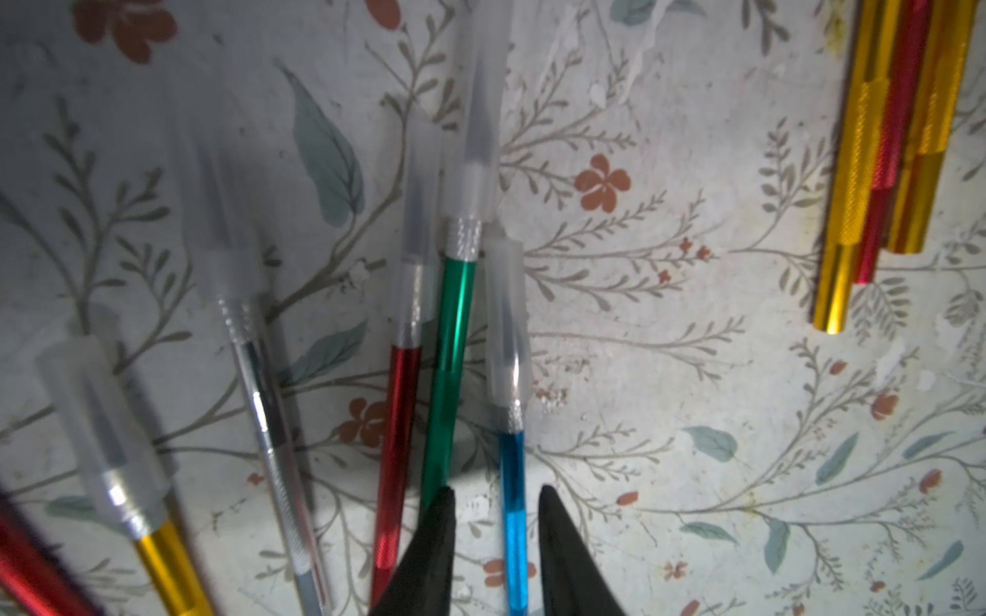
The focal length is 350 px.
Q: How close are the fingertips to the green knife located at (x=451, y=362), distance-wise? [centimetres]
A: 4 centimetres.
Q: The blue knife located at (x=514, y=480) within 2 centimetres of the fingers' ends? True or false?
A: true
